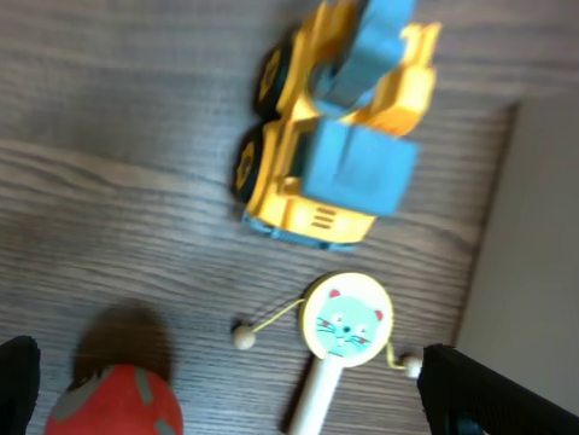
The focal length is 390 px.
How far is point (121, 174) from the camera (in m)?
0.19
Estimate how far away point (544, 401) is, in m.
0.07
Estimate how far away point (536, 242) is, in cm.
19.0
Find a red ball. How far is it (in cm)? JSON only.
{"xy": [124, 404], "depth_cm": 15.5}
